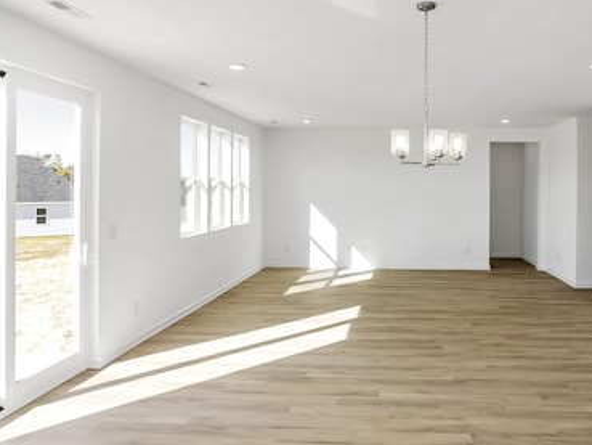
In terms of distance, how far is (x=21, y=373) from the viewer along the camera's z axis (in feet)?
12.1

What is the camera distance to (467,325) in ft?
16.8

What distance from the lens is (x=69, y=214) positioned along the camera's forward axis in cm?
405

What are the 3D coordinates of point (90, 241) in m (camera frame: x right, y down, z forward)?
(-1.60, 0.13, 4.21)

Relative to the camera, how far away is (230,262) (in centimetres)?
741

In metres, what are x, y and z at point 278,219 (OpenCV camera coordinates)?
(-0.27, -0.08, 9.04)

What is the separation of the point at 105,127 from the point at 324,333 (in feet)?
9.12

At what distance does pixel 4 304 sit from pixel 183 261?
2.45 m

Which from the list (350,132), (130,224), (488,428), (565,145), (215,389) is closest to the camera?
(488,428)

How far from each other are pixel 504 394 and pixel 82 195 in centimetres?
354

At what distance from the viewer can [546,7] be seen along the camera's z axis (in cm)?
258

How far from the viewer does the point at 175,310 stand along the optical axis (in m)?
5.66

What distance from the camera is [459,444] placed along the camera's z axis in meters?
2.78

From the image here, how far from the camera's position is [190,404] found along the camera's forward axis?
3540 mm

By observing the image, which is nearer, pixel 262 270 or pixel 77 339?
pixel 77 339

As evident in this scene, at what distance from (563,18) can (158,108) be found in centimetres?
383

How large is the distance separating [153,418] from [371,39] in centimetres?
289

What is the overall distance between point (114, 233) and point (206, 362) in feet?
4.36

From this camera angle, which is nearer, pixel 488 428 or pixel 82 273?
pixel 488 428

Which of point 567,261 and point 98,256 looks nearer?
point 98,256

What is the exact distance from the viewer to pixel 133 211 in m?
4.71

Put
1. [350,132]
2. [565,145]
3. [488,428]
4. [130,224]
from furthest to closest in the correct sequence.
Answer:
[350,132] > [565,145] > [130,224] > [488,428]

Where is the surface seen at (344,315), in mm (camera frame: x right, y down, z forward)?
(586, 1065, 5708)
